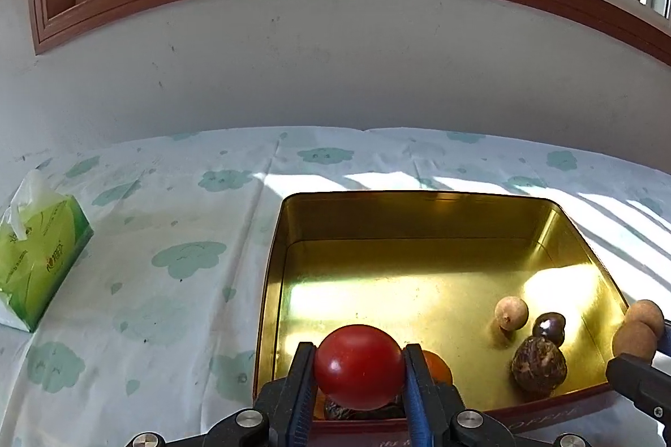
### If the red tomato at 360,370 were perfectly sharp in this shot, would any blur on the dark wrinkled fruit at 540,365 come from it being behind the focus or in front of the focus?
behind the focus

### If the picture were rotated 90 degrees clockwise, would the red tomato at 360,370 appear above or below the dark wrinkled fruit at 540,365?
above

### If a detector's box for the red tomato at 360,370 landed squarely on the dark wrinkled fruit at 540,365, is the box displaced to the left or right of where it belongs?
right

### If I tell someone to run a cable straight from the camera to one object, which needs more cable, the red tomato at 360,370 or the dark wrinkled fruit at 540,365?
the dark wrinkled fruit

